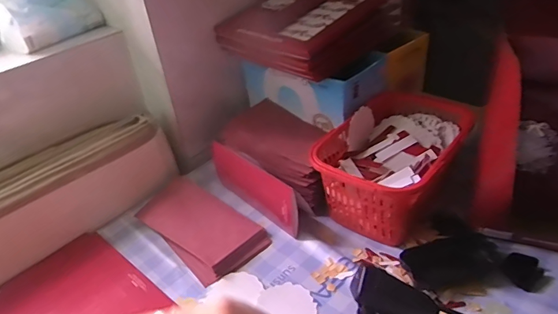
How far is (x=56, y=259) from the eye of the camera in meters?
0.60

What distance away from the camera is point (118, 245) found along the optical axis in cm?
60.4

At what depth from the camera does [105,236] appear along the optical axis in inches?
24.50

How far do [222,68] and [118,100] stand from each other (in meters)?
0.26

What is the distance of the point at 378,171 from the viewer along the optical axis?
576 millimetres

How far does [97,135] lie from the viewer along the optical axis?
64.8cm

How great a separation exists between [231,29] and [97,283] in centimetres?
41.0

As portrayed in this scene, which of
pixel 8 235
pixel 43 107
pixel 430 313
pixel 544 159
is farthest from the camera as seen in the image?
pixel 43 107

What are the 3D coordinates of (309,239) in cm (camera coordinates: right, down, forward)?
(4.0, 10.9, 57.4)

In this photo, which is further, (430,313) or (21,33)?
(21,33)

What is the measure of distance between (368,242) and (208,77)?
0.37 meters

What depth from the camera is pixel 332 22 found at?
2.039 ft

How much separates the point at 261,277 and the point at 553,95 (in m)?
0.40

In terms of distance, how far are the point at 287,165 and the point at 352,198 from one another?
4.45 inches

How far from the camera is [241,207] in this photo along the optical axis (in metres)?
0.66

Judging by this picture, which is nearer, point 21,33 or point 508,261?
point 508,261

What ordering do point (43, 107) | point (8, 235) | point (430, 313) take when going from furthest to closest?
point (43, 107) → point (8, 235) → point (430, 313)

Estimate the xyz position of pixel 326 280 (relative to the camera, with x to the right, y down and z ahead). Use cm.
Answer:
(5.6, 14.8, 52.1)

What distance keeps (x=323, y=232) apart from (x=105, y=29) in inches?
18.33

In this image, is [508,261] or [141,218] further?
[141,218]

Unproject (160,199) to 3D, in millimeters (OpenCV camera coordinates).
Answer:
(-177, 64, 652)

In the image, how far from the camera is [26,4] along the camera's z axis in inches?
24.23

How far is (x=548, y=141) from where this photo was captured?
491 millimetres
